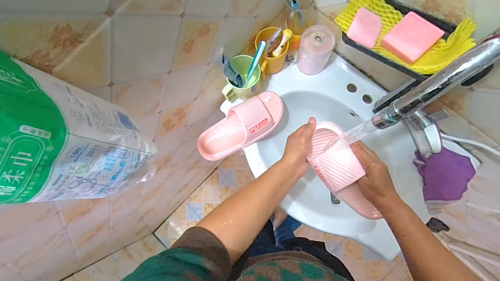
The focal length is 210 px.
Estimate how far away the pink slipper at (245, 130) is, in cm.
57.1
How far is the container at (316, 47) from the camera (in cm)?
57.3
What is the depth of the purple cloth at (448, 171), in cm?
53.1
